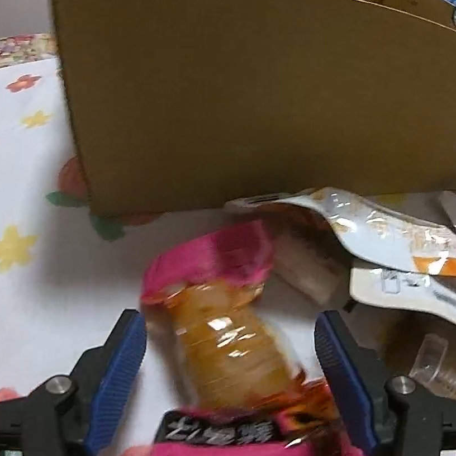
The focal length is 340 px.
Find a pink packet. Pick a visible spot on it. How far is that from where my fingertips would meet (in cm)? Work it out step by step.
Where the fingertips would meet: pixel (231, 317), depth ~ 13.1 cm
Pink packet: pixel (235, 253), depth ~ 13.7 cm
Ahead = object depth - fingertip depth = 13.7 - 13.1 = 0.6 cm
Right of the fingertips ~ 0.2 cm
Down from the fingertips ~ -2.4 cm
Straight-line distance = sqrt(ahead**2 + right**2 + down**2) = sqrt(0.6**2 + 0.2**2 + (-2.4)**2) = 2.5 cm
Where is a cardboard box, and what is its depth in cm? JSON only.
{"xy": [226, 70], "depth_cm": 12.2}
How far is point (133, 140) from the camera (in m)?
0.142
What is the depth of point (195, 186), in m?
0.174
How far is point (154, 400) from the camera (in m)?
0.124
